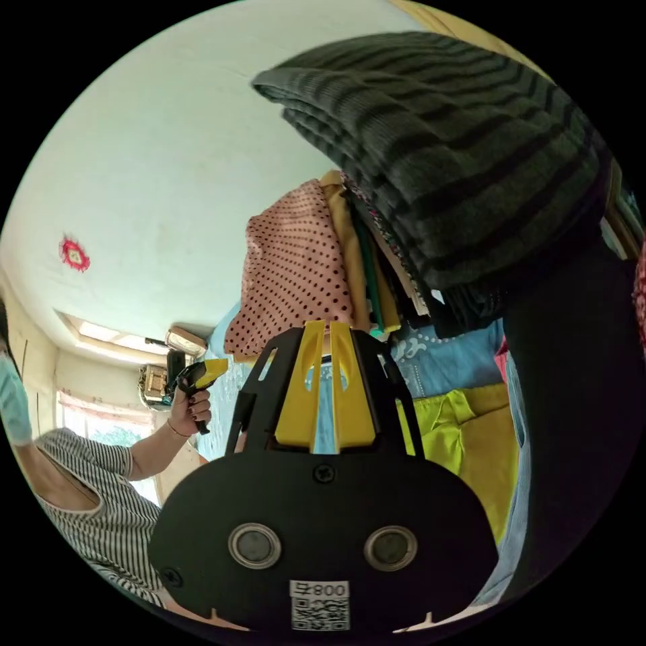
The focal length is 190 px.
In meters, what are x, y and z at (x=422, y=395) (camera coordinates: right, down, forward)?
(0.195, 0.134, 0.336)

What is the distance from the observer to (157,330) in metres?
1.361

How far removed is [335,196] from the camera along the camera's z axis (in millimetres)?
393

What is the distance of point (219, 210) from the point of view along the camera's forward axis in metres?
0.610

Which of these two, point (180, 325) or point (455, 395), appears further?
point (180, 325)

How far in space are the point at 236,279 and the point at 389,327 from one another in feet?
2.965

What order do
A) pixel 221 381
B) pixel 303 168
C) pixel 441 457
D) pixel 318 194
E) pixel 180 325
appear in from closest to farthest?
pixel 441 457
pixel 318 194
pixel 303 168
pixel 221 381
pixel 180 325

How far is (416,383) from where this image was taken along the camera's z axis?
1.156ft

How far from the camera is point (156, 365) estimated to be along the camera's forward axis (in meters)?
2.367

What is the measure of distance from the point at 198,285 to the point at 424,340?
1164 mm

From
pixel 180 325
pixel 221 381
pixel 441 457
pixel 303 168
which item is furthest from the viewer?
pixel 180 325

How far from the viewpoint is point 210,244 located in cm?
74.3

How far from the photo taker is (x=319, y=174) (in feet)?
1.785

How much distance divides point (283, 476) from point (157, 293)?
1.455 metres

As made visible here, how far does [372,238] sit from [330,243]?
0.509ft

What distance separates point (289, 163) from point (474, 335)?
739mm

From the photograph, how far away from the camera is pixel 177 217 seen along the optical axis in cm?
57.7

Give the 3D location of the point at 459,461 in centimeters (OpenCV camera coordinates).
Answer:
(22.1, 21.9, 21.5)

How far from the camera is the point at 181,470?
97.18 inches

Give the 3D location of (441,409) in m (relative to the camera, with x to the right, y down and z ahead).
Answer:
(0.207, 0.144, 0.282)

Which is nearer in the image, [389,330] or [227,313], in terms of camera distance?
[389,330]

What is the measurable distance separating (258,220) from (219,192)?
270 millimetres
